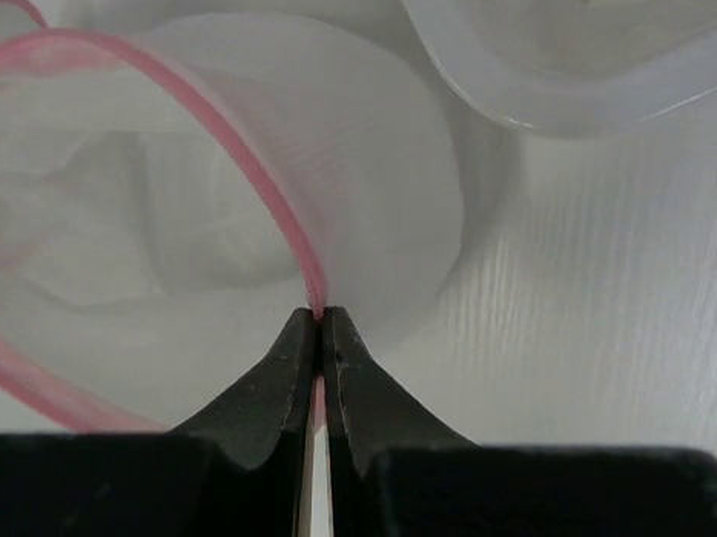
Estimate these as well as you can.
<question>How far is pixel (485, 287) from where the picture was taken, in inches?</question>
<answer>roughly 10.0in</answer>
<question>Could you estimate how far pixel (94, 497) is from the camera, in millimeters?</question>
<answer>roughly 32mm</answer>
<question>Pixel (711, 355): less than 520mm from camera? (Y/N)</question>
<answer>Y</answer>
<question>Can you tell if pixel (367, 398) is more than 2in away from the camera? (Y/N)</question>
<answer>Y</answer>
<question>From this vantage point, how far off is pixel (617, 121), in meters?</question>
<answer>roughly 0.129m</answer>
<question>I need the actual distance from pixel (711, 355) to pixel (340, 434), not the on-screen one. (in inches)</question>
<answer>roughly 7.8in</answer>
